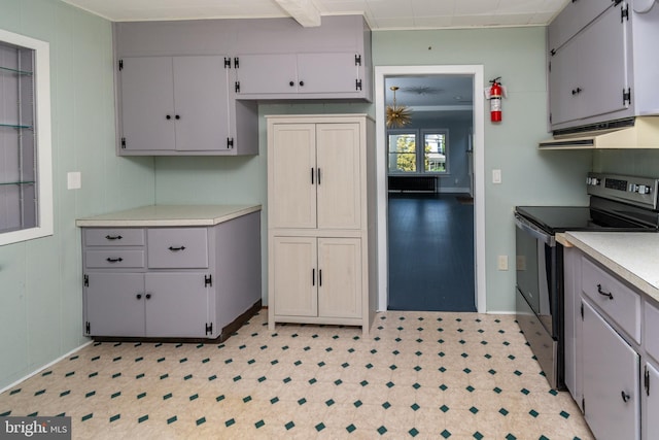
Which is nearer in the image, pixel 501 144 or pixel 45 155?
pixel 45 155

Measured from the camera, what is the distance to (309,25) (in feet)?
10.8

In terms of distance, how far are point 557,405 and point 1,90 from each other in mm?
3328

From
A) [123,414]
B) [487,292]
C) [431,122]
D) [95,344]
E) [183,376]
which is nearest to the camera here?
[123,414]

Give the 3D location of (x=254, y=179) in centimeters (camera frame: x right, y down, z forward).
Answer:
(-61, -33, 389)

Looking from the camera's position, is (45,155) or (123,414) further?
(45,155)

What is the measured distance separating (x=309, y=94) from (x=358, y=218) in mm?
961

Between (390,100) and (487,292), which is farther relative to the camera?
(390,100)

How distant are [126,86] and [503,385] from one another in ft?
10.5

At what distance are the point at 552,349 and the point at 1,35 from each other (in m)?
3.32

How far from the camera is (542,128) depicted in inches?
142

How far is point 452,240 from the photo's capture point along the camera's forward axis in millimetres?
6820

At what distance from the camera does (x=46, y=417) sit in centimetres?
226

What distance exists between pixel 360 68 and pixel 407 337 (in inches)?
74.8

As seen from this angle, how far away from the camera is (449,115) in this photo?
1322cm

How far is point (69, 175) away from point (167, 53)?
114 cm

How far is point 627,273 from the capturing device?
1.51 metres

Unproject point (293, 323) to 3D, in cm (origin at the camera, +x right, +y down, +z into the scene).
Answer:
(-27, 77, 354)

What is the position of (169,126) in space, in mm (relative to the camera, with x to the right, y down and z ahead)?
(-1181, -691, 3482)

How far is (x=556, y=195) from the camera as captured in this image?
3.60 m

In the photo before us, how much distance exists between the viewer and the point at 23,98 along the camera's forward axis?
2.71 metres

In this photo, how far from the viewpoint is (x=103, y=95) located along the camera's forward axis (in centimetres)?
336

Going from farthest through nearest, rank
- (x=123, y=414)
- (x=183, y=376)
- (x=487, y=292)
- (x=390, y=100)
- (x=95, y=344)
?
1. (x=390, y=100)
2. (x=487, y=292)
3. (x=95, y=344)
4. (x=183, y=376)
5. (x=123, y=414)
